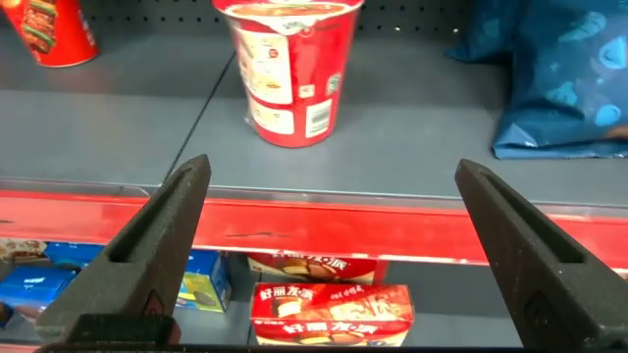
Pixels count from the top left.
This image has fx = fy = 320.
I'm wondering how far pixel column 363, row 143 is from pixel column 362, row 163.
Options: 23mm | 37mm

23mm

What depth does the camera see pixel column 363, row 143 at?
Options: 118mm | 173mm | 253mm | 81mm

253mm

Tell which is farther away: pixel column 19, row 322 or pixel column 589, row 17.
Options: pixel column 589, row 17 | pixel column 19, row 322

pixel column 19, row 322

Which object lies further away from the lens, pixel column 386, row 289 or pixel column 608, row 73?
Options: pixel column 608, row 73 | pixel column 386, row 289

pixel column 386, row 289

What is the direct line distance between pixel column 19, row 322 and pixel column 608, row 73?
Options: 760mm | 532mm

760mm

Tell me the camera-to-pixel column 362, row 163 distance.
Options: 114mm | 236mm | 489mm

236mm

